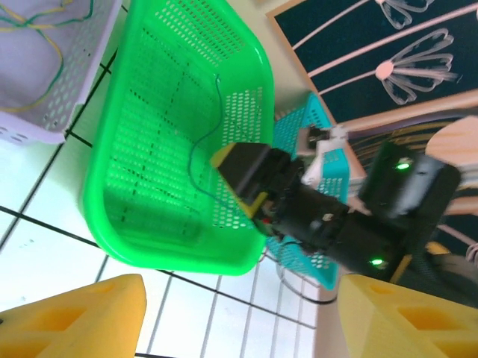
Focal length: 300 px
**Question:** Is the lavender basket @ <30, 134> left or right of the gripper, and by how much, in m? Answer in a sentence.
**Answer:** Centering the tool tip on the lavender basket @ <30, 134> calls for a sideways translation of 0.159m to the left.

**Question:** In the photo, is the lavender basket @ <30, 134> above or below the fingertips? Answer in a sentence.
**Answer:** The lavender basket @ <30, 134> appears above the fingertips in the photo.

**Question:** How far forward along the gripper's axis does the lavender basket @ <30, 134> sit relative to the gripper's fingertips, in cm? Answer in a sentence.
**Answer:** The along-axis distance from the fingertips to the lavender basket @ <30, 134> works out to 14.3cm.

